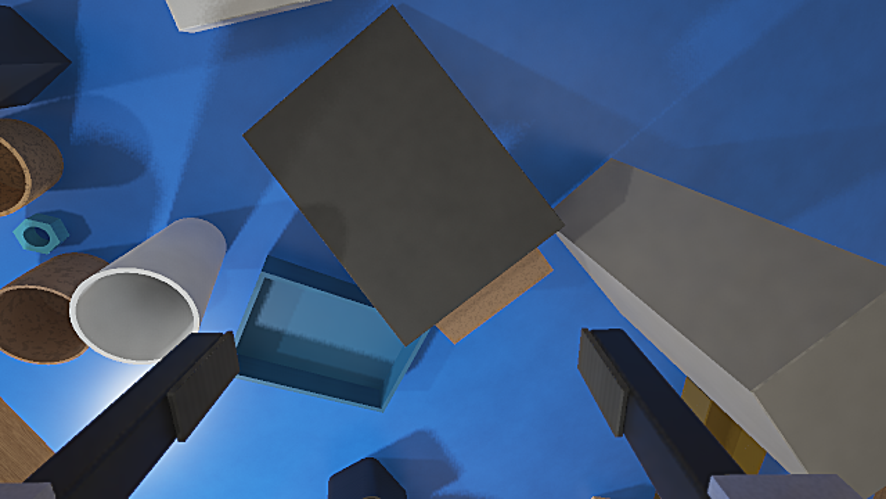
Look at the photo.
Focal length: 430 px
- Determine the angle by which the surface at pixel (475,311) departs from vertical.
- 90°
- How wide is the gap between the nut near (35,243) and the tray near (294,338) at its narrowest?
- 5.6 in
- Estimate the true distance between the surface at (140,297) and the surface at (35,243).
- 4.0 in
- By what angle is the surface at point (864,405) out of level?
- 0°
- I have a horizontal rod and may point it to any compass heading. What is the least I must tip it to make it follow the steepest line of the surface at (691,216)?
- 90°
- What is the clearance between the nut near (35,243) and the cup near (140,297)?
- 2.5 in
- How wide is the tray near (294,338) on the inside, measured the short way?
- 4.0 in
